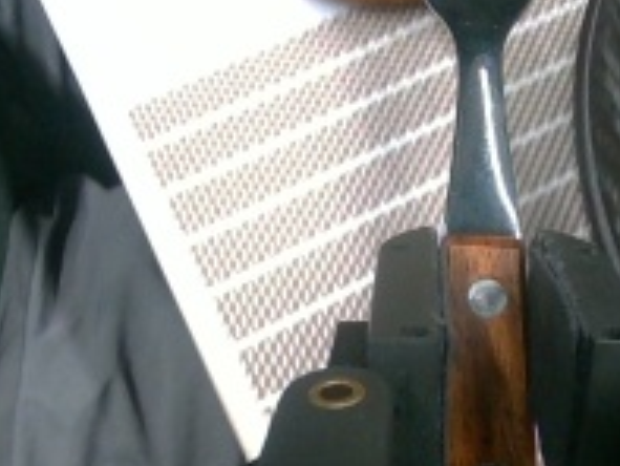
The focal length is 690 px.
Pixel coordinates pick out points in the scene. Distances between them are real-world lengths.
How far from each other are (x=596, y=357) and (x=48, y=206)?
259mm

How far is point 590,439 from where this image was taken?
70 mm

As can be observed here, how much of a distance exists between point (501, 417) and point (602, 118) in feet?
0.216

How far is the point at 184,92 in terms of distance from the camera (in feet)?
0.539

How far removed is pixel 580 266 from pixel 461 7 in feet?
0.170

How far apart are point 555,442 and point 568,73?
104mm

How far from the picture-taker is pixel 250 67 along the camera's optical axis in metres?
0.164

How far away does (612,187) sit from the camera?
11.6 cm

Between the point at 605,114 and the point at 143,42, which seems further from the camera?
the point at 143,42

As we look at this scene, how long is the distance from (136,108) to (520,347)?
0.109m

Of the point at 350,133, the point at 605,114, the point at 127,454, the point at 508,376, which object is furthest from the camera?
the point at 127,454

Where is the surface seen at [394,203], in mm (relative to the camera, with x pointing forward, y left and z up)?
(147, -19, 6)

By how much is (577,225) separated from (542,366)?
6.5 cm

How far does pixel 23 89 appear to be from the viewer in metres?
0.323

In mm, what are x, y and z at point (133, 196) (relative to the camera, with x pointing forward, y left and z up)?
(156, 37, 7)

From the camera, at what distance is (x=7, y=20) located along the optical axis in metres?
0.322

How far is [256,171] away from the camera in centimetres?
15.4

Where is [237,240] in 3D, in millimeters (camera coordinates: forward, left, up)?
(148, 14, -2)

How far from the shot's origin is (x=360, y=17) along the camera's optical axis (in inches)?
6.54

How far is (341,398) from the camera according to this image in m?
0.071

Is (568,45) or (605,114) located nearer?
(605,114)

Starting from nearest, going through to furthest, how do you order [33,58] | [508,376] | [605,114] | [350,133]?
[508,376] → [605,114] → [350,133] → [33,58]

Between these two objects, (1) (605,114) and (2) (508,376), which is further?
(1) (605,114)
